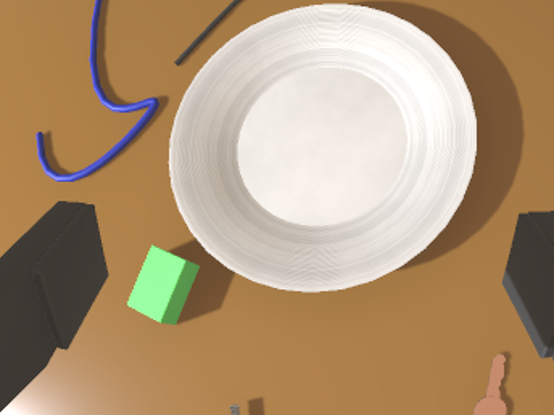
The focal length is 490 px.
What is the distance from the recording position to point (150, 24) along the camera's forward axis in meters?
0.40

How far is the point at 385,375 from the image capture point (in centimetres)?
27.5

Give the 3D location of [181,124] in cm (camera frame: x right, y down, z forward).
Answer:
(-6.7, -5.7, 33.6)

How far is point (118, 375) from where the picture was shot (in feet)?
1.05

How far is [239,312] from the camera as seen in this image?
31.0 centimetres

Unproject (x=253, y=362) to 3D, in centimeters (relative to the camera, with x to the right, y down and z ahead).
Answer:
(-1.5, 9.7, 29.8)

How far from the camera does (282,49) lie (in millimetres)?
343

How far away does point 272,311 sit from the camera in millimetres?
304

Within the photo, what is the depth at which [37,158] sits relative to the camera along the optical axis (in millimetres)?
392

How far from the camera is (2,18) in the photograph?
0.47 m

